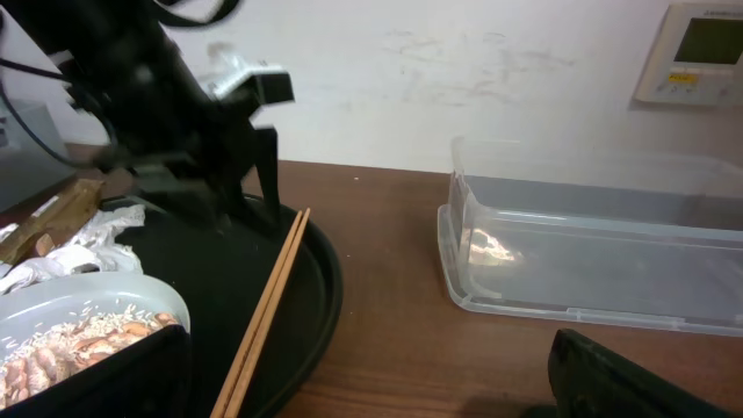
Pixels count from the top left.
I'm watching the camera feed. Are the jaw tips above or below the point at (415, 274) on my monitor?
below
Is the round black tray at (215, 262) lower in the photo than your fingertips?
no
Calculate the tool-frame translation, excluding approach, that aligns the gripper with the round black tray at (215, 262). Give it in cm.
left: 15.9, then down: 14.1
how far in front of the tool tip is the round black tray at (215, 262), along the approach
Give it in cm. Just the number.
25.5
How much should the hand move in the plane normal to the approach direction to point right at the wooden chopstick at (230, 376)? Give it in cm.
left: 9.7, then down: 14.6
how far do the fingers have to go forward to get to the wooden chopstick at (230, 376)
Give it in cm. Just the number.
11.7
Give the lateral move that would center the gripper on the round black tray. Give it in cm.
left: 15.9
